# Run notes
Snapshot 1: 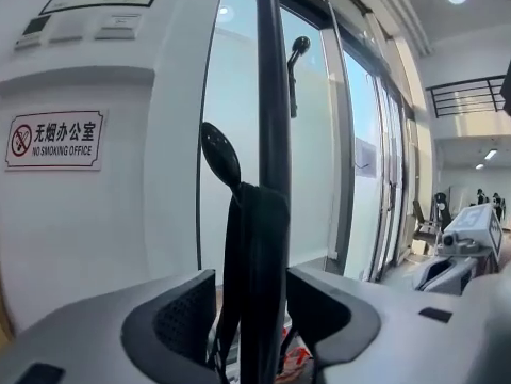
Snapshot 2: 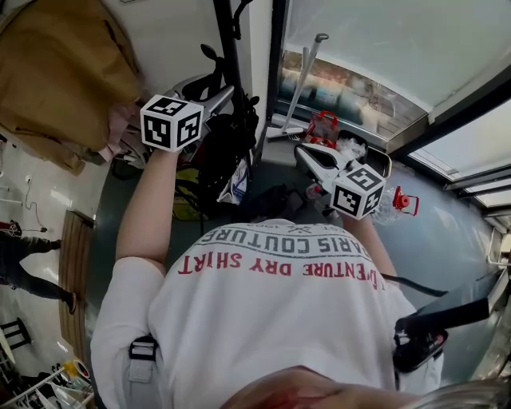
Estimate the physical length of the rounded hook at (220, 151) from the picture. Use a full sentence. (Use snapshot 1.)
A ruler laid along the rounded hook at (220, 151) would read about 5 cm.
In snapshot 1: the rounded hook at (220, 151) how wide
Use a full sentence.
The breadth of the rounded hook at (220, 151) is about 2 cm.
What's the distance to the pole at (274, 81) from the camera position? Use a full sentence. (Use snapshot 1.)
Seen from the camera, the pole at (274, 81) lies at a depth of 11 cm.
